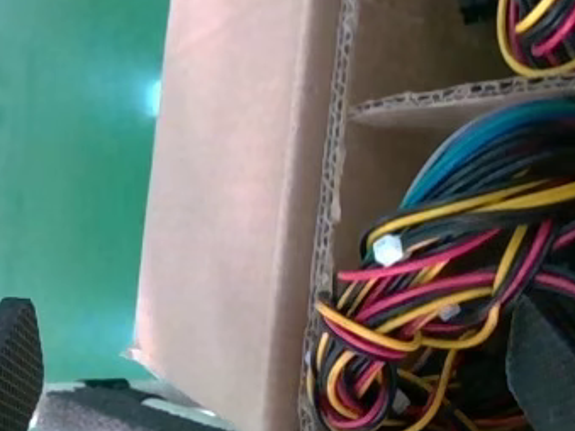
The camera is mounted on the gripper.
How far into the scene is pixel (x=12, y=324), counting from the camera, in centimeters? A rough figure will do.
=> 14 cm
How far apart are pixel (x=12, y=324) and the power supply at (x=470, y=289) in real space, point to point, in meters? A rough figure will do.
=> 0.10 m
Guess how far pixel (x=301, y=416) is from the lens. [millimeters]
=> 207 mm
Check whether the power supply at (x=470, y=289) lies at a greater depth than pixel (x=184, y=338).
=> nope
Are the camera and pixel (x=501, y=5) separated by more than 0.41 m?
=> nope
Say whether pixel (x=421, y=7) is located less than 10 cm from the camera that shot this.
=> nope
